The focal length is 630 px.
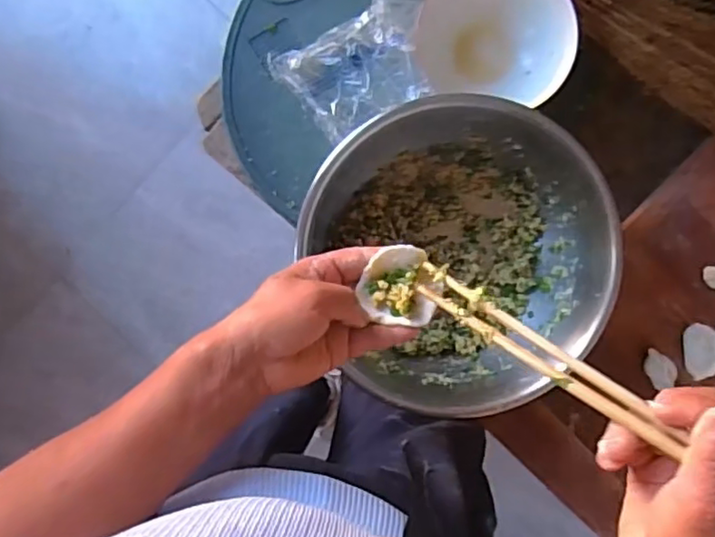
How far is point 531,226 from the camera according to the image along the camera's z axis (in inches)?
24.54

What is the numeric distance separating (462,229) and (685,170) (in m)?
0.22

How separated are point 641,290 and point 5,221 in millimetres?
1113

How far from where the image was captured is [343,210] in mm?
608

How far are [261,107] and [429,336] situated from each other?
285mm

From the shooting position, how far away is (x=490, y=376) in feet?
1.93

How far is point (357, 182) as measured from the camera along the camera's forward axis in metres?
0.61

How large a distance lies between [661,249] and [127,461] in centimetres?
52.2

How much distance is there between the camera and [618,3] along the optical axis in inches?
22.02

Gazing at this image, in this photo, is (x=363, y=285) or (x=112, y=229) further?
(x=112, y=229)

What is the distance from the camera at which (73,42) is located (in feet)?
4.00

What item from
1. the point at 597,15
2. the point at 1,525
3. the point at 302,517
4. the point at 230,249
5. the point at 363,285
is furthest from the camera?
the point at 230,249

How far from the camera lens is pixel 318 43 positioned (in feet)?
2.03

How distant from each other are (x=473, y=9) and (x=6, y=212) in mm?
1001

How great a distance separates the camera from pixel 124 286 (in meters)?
1.22

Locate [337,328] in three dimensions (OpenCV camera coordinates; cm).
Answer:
(-1.4, 4.1, 42.6)

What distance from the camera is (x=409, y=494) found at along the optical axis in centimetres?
45.9

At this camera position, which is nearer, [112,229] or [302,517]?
[302,517]

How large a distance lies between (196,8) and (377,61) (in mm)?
759

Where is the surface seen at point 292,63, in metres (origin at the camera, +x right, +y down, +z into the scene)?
(-0.064, -0.200, 0.616)

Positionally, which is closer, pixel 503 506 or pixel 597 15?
pixel 597 15

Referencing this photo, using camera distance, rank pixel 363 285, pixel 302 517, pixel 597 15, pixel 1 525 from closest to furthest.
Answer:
pixel 302 517 < pixel 1 525 < pixel 363 285 < pixel 597 15

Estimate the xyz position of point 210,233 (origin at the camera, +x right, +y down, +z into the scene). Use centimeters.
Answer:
(-30.0, -7.1, 128.0)
